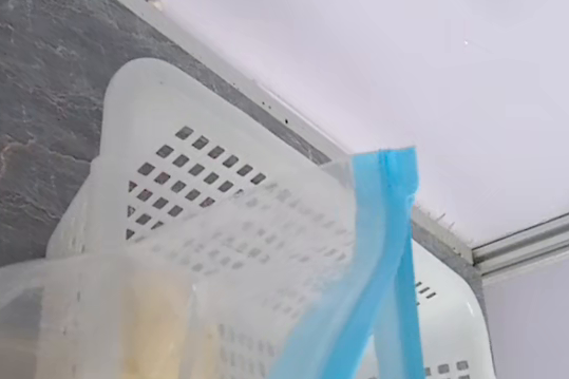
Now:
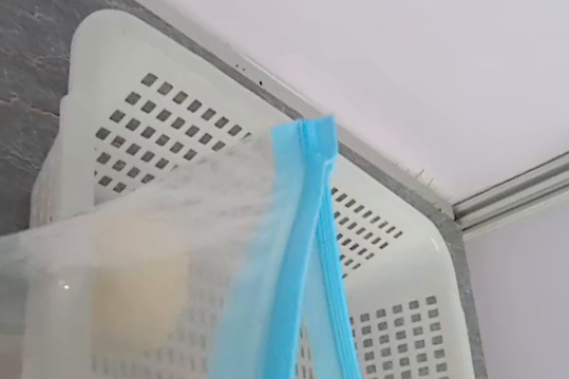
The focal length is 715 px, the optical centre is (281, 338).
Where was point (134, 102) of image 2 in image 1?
[166, 156]
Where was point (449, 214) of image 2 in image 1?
[467, 259]
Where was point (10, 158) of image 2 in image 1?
[25, 207]
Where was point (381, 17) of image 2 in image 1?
[417, 61]
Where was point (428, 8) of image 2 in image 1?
[466, 54]
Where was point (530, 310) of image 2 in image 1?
[549, 364]
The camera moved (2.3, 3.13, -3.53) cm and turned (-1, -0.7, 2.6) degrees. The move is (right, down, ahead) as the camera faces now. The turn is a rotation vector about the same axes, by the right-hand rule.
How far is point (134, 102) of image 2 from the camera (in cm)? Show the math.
In image 1: (166, 156)
Lens distortion: small, but non-square pixels can throw off triangulation
Estimated depth ≈ 38.0 cm
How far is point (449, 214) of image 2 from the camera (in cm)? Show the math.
In image 1: (467, 259)
Lens distortion: small, but non-square pixels can throw off triangulation
Estimated depth ≈ 92.3 cm
